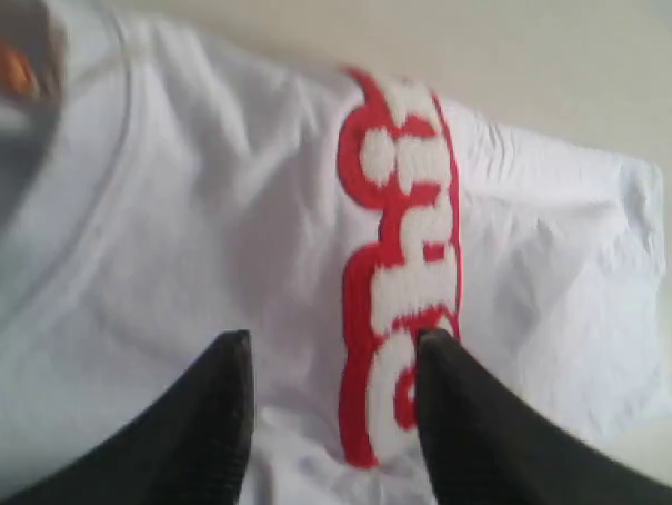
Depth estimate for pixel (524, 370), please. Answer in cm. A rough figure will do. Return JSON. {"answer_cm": 35}
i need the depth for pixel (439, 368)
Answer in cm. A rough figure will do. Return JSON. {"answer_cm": 10}
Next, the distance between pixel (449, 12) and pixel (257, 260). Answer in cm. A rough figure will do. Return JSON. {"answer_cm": 22}
